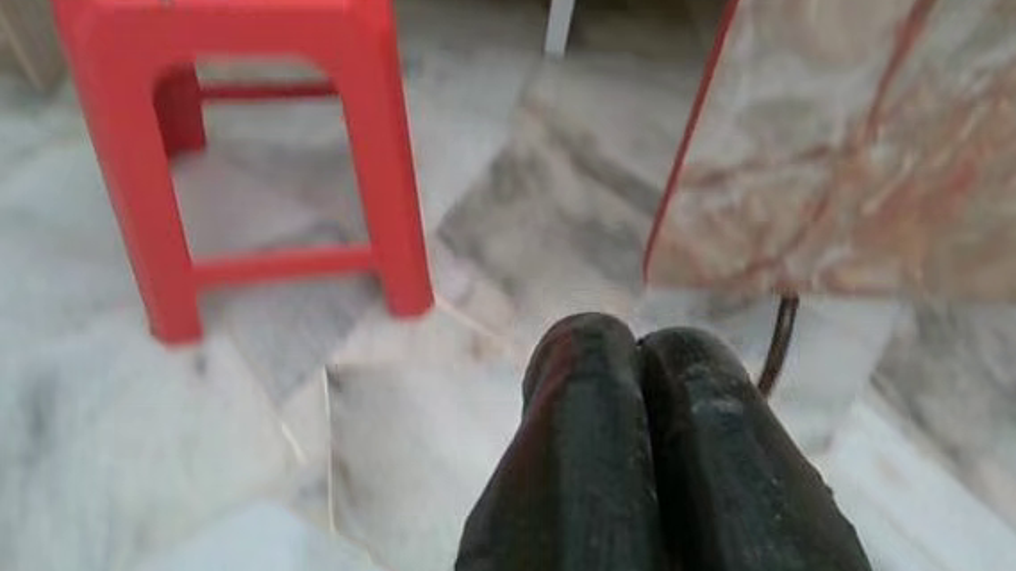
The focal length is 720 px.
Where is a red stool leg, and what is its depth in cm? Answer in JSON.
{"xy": [116, 100], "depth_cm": 61.7}
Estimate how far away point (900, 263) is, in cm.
72.5
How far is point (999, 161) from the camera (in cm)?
62.3
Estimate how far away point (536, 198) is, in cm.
110.7
